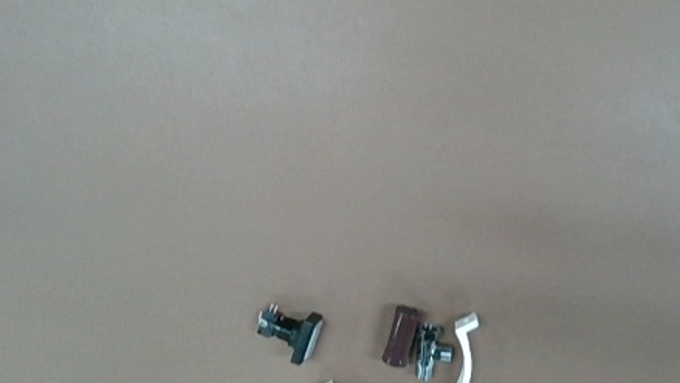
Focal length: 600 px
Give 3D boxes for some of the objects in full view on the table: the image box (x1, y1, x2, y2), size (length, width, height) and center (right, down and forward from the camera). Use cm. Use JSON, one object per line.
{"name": "black metal connector", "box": [257, 304, 324, 364], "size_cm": [6.8, 5.3, 2.4], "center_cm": [-5.5, 15.3, 65.1]}

